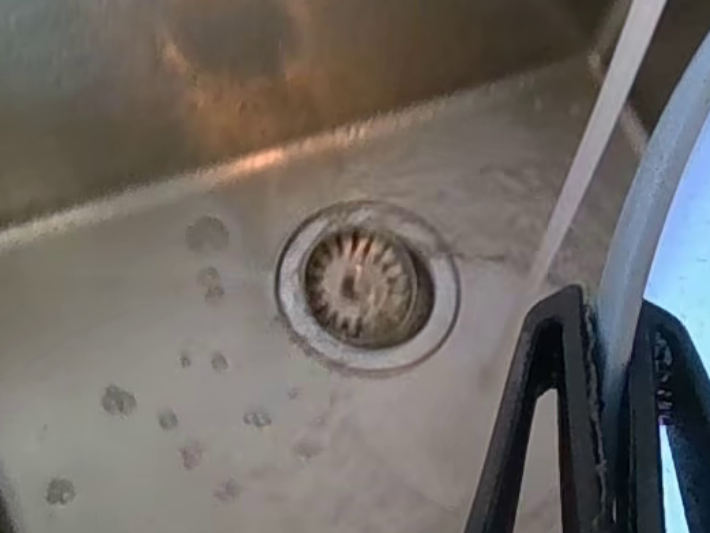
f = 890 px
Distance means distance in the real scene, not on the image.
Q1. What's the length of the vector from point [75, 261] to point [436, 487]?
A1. Around 25.8 cm, point to point.

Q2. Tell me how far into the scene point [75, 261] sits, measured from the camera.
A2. I'd estimate 57.9 cm.

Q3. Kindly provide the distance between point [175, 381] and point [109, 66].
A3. About 18.0 cm.

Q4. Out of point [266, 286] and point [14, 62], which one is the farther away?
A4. I think point [266, 286].

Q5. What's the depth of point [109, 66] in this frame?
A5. The camera is 49.6 cm from point [109, 66].

